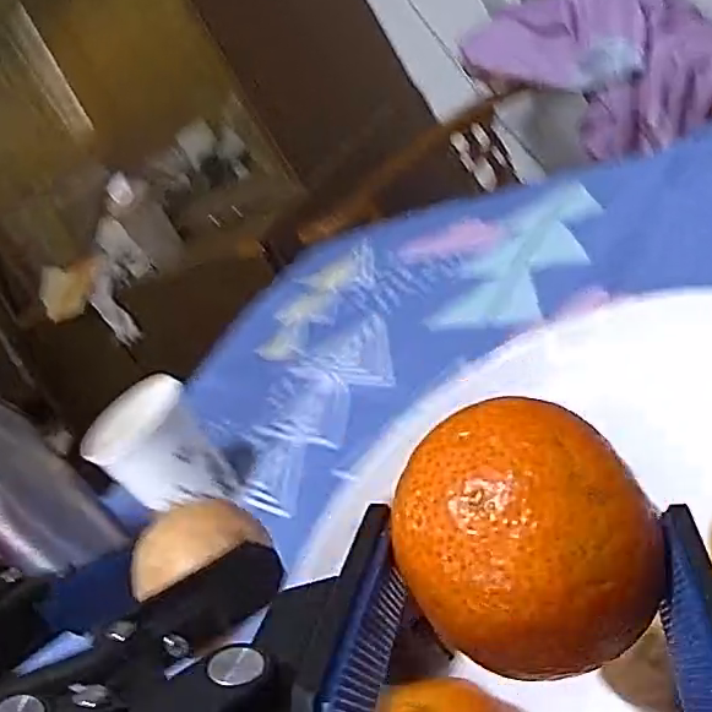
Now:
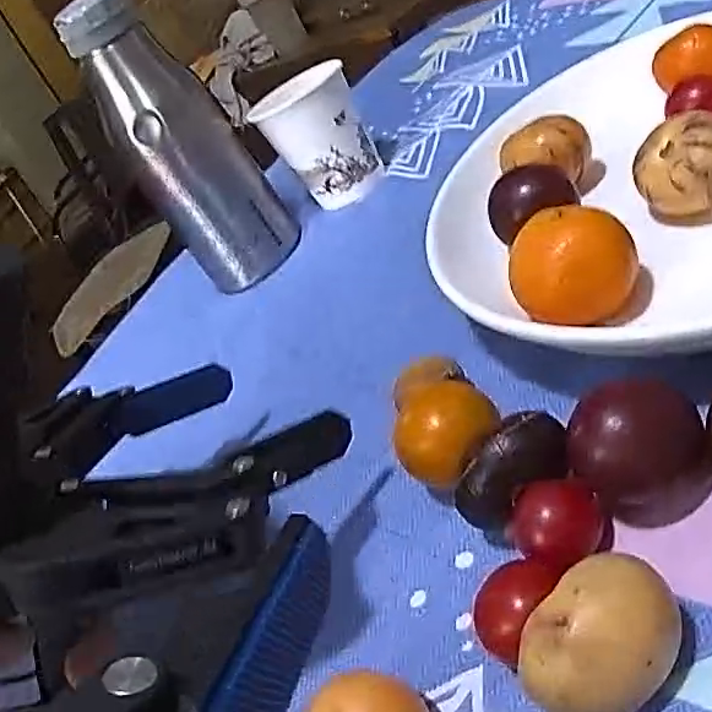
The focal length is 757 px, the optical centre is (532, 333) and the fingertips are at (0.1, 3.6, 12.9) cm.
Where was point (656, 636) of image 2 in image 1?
out of view
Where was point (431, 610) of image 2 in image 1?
out of view
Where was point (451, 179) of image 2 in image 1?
[314, 544]
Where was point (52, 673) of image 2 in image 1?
out of view
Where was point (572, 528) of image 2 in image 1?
out of view
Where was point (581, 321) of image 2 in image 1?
out of view
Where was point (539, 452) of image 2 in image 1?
out of view
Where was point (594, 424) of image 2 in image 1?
out of view
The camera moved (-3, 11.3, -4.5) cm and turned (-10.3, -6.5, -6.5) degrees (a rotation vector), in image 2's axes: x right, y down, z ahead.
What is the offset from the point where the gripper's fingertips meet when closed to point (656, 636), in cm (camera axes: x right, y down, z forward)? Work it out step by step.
Same point in image 1: out of view, so can't triangulate
Depth by eye ≈ 16.8 cm
Right of the camera ≈ 2.9 cm
Down from the camera ≈ 7.2 cm
From the fingertips = (right, down, depth) - fingertips = (2.9, 7.2, 16.8) - (0.1, 3.6, 12.9) = (2.8, 3.6, 3.9) cm
Between the fingers? no
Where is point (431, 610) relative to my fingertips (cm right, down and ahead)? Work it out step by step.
Same point in image 1: out of view, so can't triangulate
Depth by eye ≈ 23.3 cm
Right of the camera ≈ -3.3 cm
Down from the camera ≈ 9.0 cm
From the fingertips = (right, down, depth) - fingertips = (-3.3, 9.0, 23.3) - (0.1, 3.6, 12.9) = (-3.4, 5.4, 10.4) cm
Between the fingers? no
